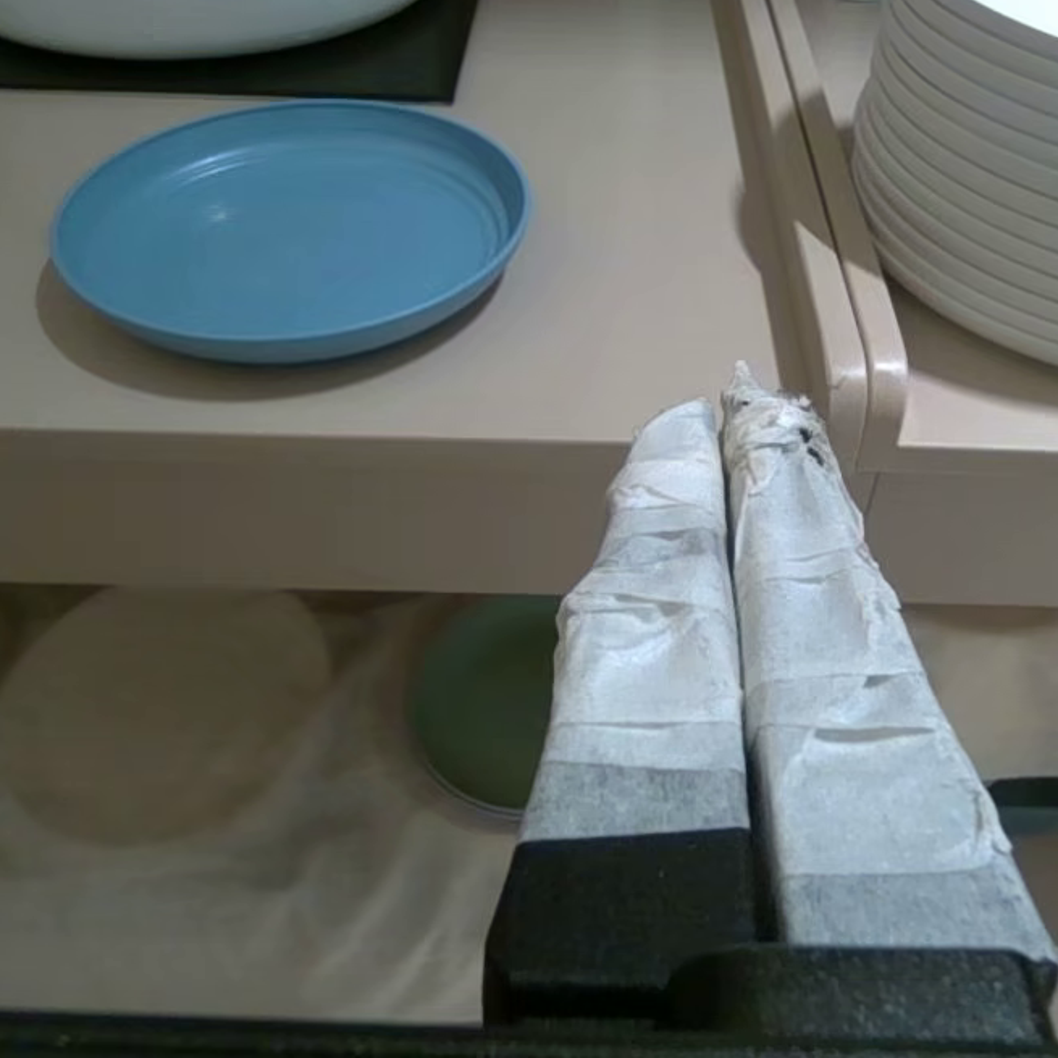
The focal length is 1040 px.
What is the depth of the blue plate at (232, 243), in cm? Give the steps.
True size ~ 19.3 cm
Edge pixels: (59, 272), (528, 194)
Size in pixels = sqrt((528 - 59)**2 + (272 - 194)**2) = 475 px
Depth = focal length * true size / size in pixels = 1040 * 19.3 / 475 = 42.3 cm
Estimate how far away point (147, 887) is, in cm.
71.1
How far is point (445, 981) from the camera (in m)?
0.756
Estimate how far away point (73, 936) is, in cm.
72.3
